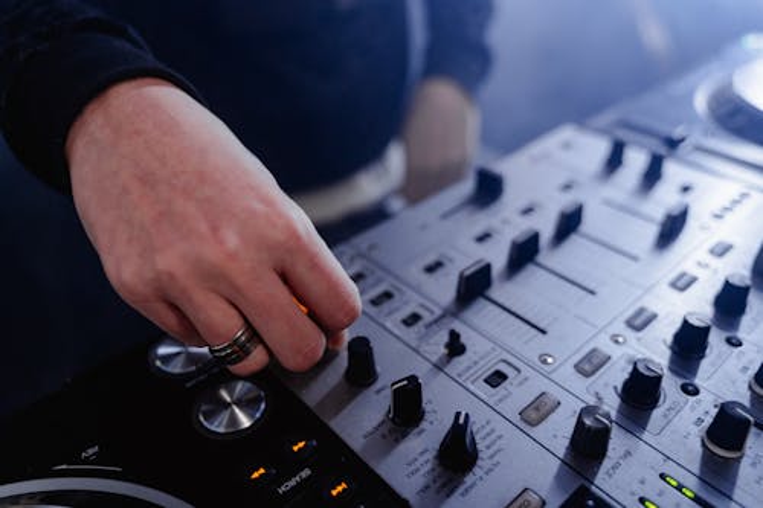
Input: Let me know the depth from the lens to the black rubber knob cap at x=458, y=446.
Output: 275 mm
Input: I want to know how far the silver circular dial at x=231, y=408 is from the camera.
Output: 299 mm
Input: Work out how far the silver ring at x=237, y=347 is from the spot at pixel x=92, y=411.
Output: 57 mm
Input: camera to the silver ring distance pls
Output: 294 mm
